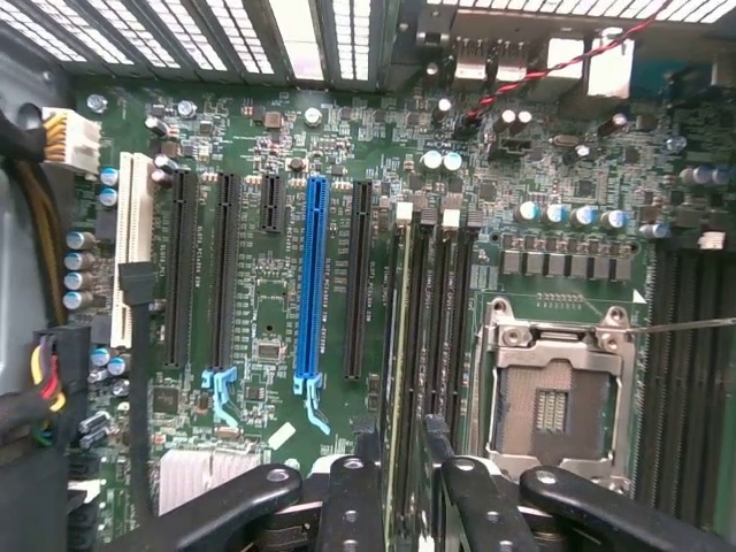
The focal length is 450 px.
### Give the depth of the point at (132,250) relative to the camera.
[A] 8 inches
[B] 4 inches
[A] 8 inches

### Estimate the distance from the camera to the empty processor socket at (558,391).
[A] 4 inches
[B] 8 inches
[B] 8 inches

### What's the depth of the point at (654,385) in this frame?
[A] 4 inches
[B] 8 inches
[B] 8 inches

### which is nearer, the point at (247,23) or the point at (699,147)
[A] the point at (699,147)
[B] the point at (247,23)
[B] the point at (247,23)

